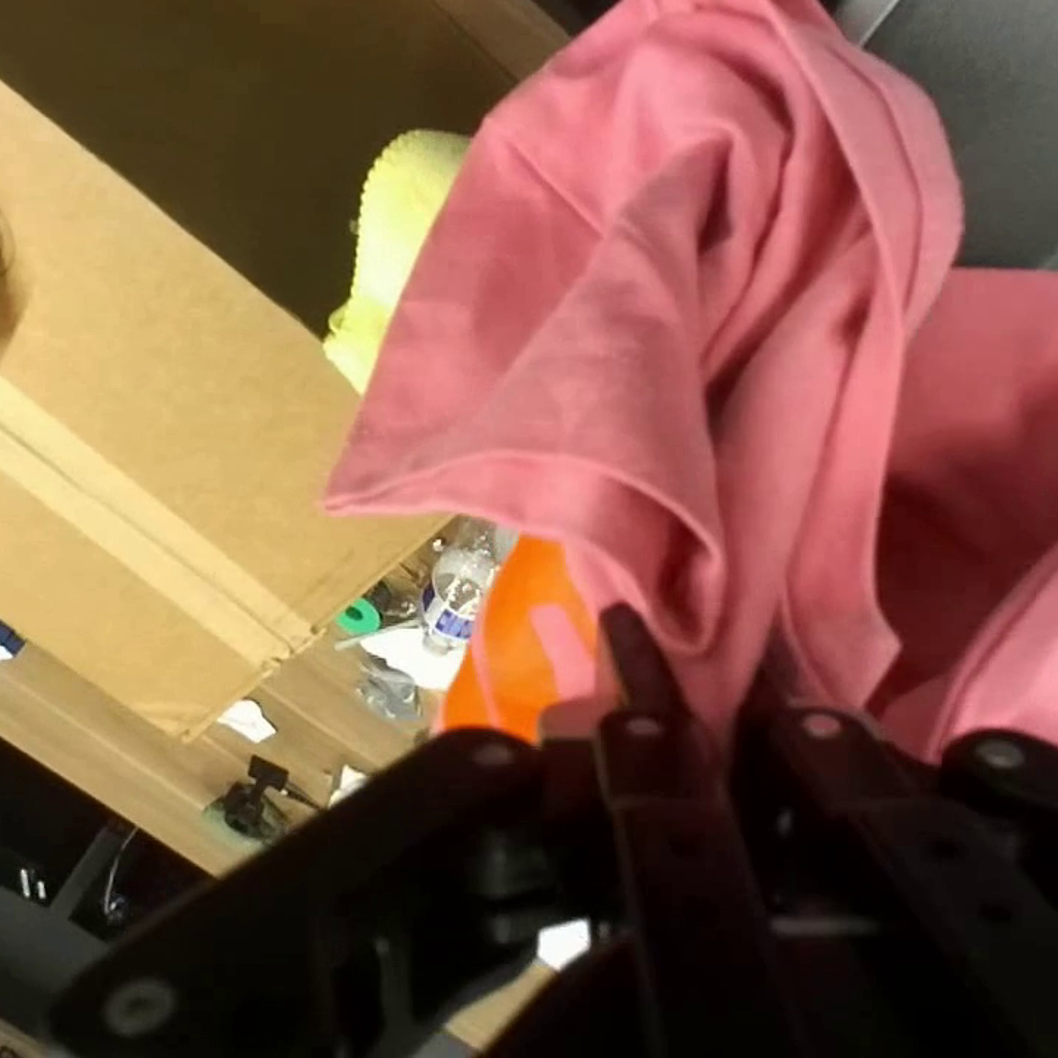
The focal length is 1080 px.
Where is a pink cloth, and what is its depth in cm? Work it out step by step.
Position in the image: (860, 450)
Edge pixels: (682, 682), (957, 188)
Size in the image = √((957 - 682)² + (682 - 188)²) = 565 px
Real size ≈ 8.2 cm
Depth = focal length × real size / size in the image = 1080 × 8.2 / 565 = 15.7 cm
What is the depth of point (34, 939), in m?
3.08
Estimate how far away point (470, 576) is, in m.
0.84
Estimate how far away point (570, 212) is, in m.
0.21
